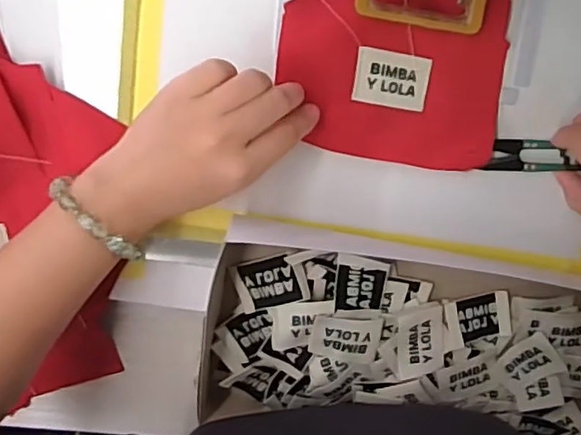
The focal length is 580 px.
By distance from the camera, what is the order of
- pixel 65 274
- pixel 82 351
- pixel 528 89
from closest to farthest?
pixel 65 274
pixel 528 89
pixel 82 351

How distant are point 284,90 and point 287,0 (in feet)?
0.25

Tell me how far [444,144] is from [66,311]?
0.854 ft

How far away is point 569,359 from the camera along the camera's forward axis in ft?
1.34

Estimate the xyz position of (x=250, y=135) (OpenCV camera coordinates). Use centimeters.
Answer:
(-2.1, -4.5, 33.6)

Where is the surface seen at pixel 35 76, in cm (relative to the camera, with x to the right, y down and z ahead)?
(-15.5, -8.6, 38.9)

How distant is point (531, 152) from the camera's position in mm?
393

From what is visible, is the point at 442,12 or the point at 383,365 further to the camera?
the point at 383,365

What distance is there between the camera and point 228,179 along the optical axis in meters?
0.34

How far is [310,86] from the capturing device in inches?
15.29

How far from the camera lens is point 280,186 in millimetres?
402

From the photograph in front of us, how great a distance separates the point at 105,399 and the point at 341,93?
0.941 feet

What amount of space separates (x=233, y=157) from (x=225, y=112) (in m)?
0.03

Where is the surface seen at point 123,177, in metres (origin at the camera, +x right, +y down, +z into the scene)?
(-0.095, -0.022, 0.354)

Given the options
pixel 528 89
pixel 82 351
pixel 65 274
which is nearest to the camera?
pixel 65 274

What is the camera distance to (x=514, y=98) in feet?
1.28

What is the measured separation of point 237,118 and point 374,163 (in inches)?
4.24

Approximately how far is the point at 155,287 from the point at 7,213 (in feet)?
0.34

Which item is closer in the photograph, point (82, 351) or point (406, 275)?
point (406, 275)

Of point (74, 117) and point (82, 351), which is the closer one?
point (74, 117)

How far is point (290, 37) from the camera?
0.38 m

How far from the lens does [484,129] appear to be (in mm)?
387

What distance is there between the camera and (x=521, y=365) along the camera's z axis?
417mm
